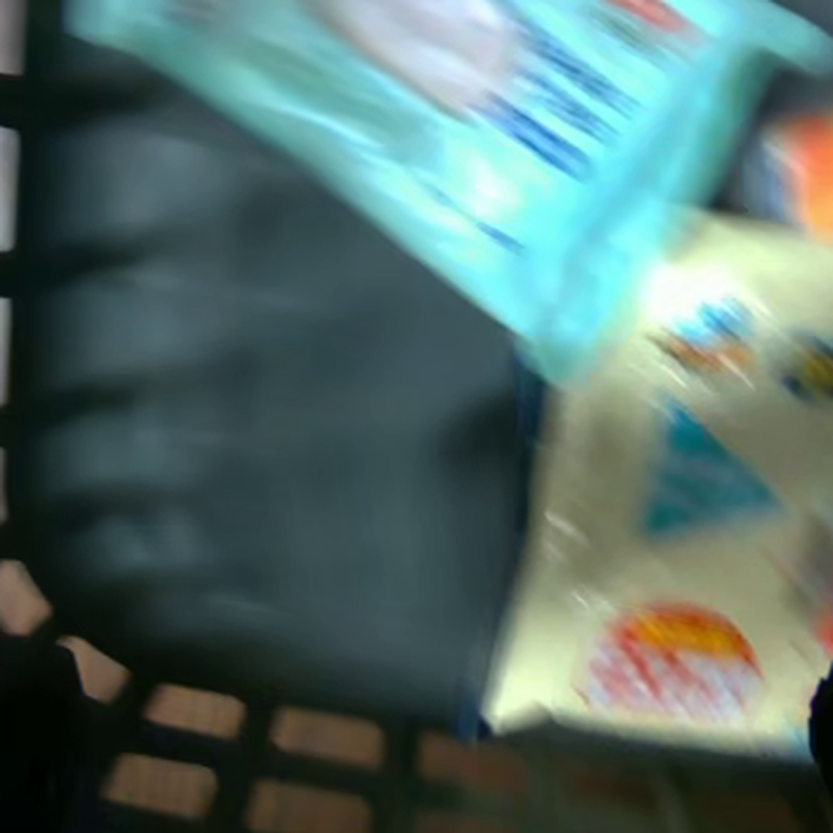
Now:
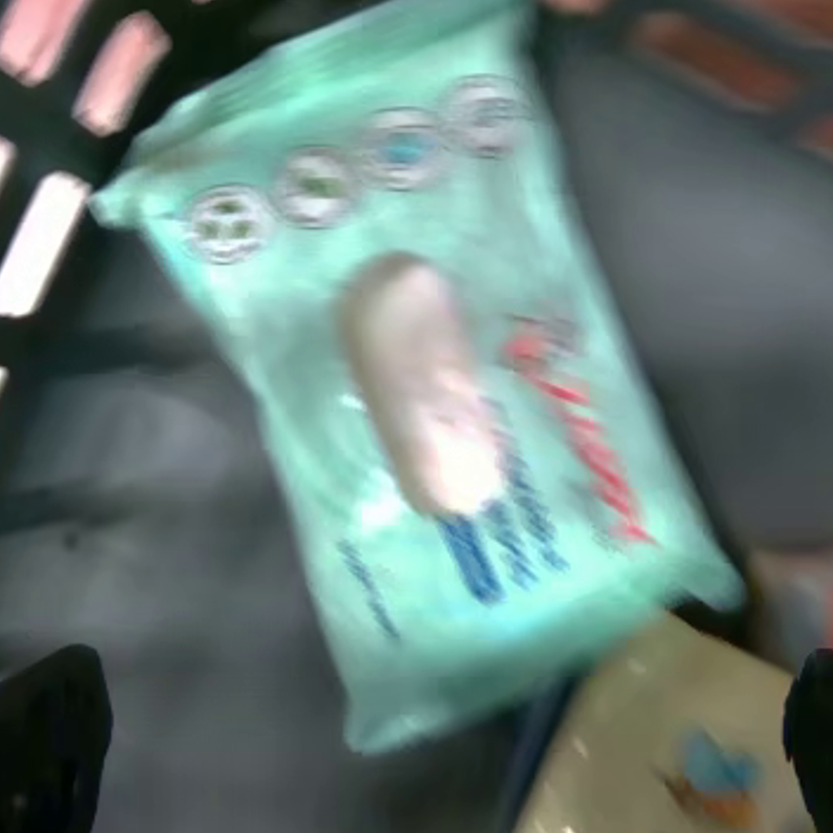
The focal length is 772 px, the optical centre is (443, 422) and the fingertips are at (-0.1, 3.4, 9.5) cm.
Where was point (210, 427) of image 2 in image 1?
[197, 150]
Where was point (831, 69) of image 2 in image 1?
out of view
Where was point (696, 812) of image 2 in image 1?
[697, 369]
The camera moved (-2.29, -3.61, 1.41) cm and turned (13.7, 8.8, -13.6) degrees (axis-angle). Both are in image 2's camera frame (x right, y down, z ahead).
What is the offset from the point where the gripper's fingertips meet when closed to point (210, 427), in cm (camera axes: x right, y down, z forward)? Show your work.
In image 1: (197, 150)
Lens distortion: small
With the camera's turn undone = (197, 150) rotated by (-13.7, -8.8, 13.6) degrees = (130, 272)
Shift in y = 272 − 427 = -155 px
Pixels from centre = 272 − 422 = -150 px
Depth = (focal length × move down − pixels from centre × move ahead) ÷ shift = (772 × (-3.61) − (-150) × 1.41) ÷ (-155) = (-2786.92 − (-211.5)) ÷ (-155) = -2575.42 ÷ (-155) = 16.6 cm
Right of the camera = (x − centre x) × depth ÷ focal length = (210 − 443) × 16.6 ÷ 772 = -5.0 cm
Down from the camera = (y − centre y) × depth ÷ focal length = (427 − 422) × 16.6 ÷ 772 = 0.1 cm
From the fingertips = (right, down, depth) − fingertips = (-5.0, 0.1, 16.6) − (-0.1, 3.4, 9.5) = (-4.9, -3.3, 7.1) cm
Between the fingers? no
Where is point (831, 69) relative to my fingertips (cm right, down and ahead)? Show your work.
In image 1: out of view, so can't triangulate
Estimated depth ≈ 13.6 cm
Right of the camera = (x − centre x) × depth ÷ focal length = (831 − 443) × 13.6 ÷ 772 = 6.8 cm
Down from the camera = (y − centre y) × depth ÷ focal length = (69 − 422) × 13.6 ÷ 772 = -6.2 cm
From the fingertips = (right, down, depth) − fingertips = (6.8, -6.2, 13.6) − (-0.1, 3.4, 9.5) = (6.9, -9.6, 4.1) cm
Between the fingers? no
